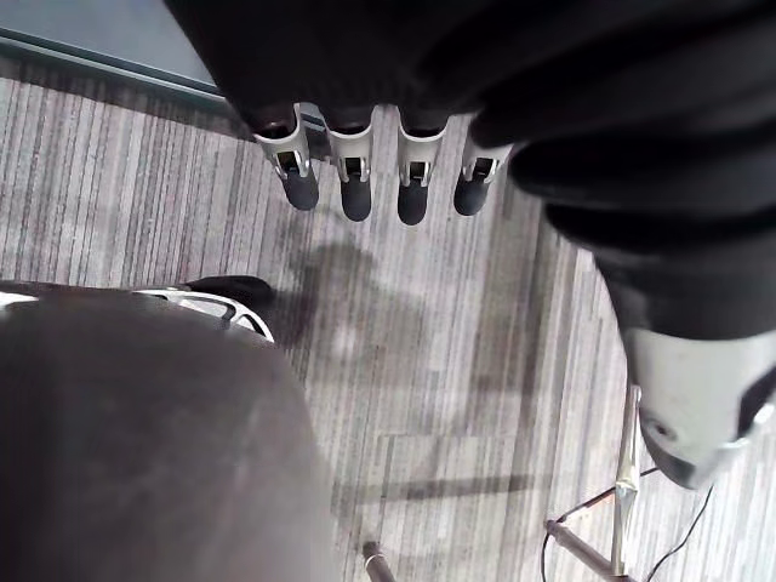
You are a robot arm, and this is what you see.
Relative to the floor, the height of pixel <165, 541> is 52.0 cm.
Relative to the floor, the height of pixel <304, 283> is 0.0 cm.
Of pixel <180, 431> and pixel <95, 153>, pixel <180, 431> is higher.
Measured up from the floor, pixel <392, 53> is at 55.4 cm.
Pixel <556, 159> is 55.9 cm above the floor.
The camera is 61.7 cm above the floor.
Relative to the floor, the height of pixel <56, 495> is 51.9 cm.
